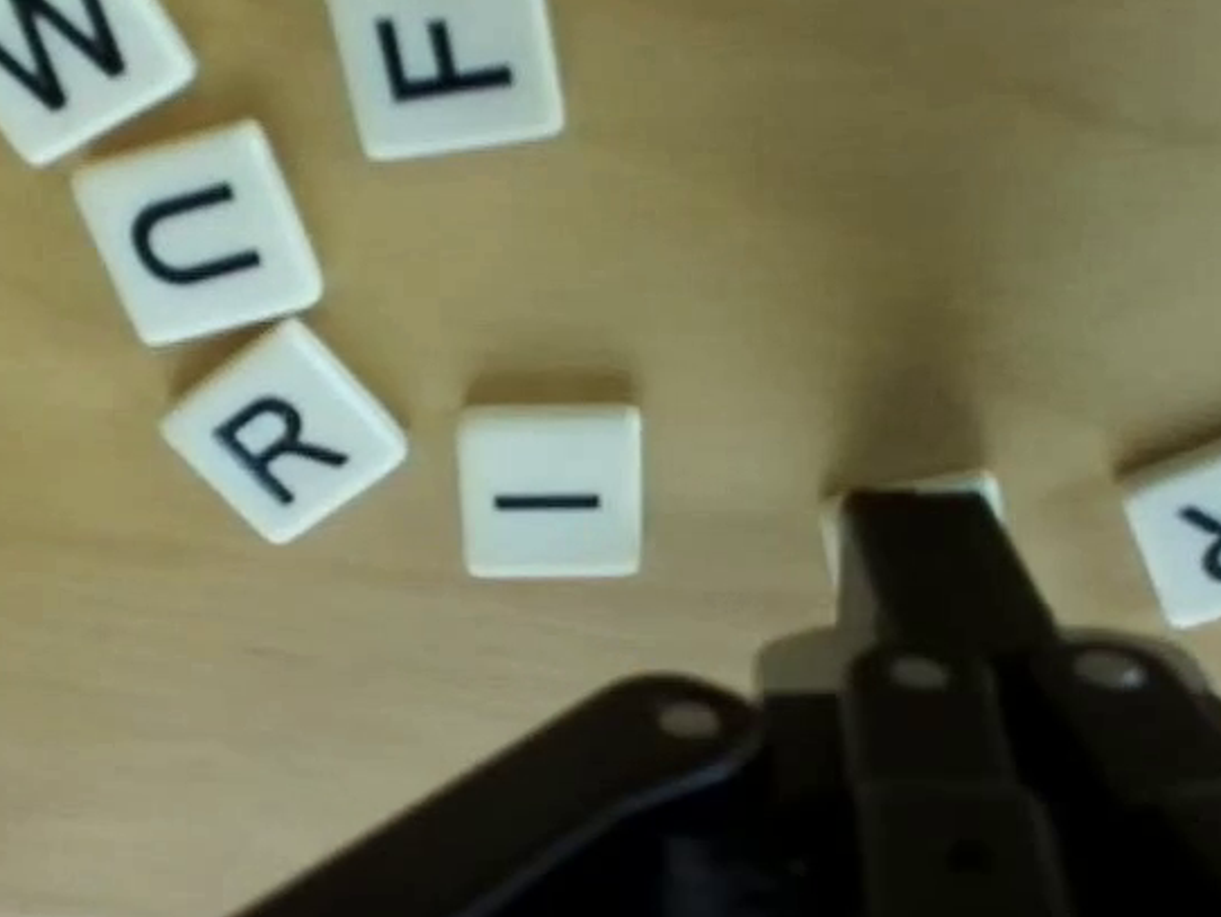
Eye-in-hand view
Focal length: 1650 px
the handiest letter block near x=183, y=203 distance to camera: 15.5 centimetres
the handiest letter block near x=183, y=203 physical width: 1.9 centimetres
